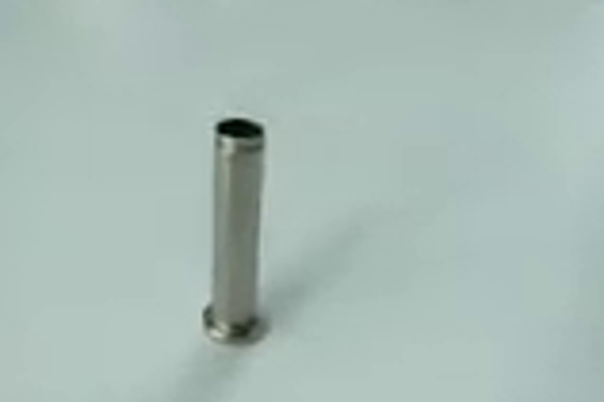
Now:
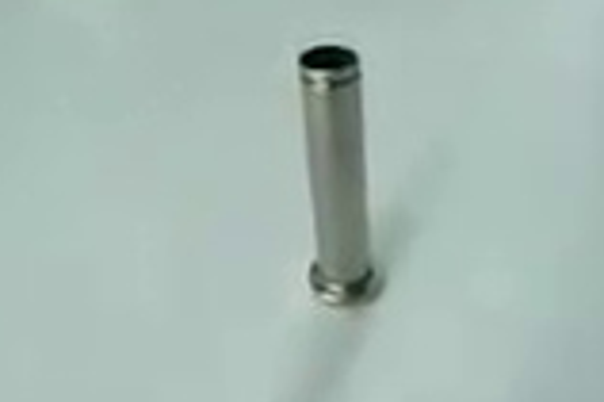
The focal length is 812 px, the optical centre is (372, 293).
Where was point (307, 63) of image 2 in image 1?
[222, 129]
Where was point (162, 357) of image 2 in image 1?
[69, 355]
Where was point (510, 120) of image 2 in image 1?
[425, 216]
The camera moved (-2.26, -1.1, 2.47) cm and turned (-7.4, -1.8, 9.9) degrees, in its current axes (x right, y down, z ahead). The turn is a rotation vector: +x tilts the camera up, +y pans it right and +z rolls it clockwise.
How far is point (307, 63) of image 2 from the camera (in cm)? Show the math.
In image 1: (222, 129)
Lens distortion: too large to triangulate
Depth ≈ 14.4 cm
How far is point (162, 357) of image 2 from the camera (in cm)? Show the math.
In image 1: (69, 355)
Lens distortion: too large to triangulate
Depth ≈ 17.1 cm
